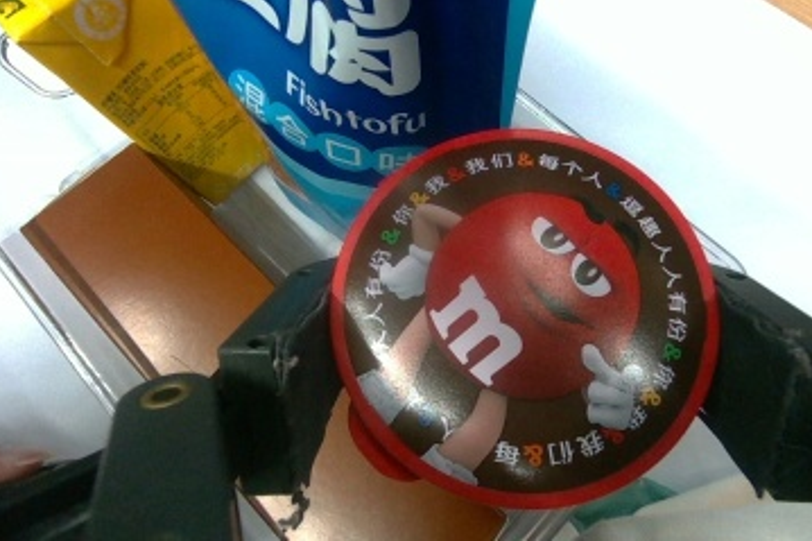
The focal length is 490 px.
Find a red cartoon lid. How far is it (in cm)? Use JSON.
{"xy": [525, 331], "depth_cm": 8.1}
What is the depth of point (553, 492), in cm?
7.5
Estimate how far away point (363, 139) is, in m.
0.117
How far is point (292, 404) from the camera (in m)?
0.070
